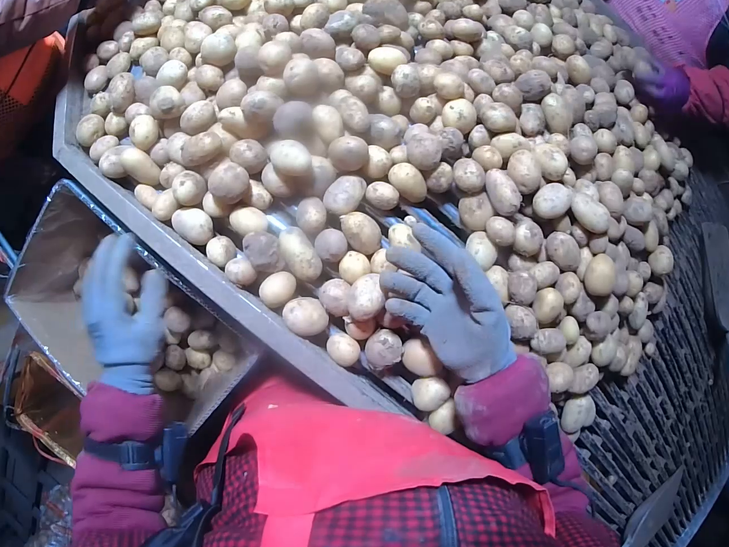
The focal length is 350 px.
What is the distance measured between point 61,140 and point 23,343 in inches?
15.93

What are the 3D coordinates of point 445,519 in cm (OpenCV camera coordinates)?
(4.9, 12.6, 14.6)

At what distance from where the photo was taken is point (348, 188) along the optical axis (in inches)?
15.08

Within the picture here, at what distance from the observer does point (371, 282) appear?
0.35 metres

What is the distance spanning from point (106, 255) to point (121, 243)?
2.2 cm

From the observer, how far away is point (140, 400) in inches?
10.60

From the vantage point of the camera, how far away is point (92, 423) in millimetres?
239

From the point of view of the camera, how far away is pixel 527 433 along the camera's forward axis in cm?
28.1

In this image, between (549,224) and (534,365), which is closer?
(534,365)

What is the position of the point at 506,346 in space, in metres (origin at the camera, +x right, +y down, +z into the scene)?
(0.139, 0.067, 0.311)

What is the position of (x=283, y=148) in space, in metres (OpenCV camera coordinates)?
(-0.082, -0.135, 0.347)

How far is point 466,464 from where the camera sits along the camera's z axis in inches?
7.70

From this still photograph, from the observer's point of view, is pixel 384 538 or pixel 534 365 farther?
pixel 534 365

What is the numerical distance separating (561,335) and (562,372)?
48 millimetres

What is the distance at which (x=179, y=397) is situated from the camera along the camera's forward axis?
22.09 inches

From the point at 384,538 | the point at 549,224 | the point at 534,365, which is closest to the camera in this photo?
the point at 384,538

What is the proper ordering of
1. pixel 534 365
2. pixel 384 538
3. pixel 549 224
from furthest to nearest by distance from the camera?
pixel 549 224 → pixel 534 365 → pixel 384 538

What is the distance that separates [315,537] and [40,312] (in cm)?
58.8

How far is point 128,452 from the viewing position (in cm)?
25.2

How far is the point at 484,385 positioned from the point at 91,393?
1.274ft

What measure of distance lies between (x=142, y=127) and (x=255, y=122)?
0.482 ft

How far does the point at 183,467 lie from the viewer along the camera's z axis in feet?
1.26
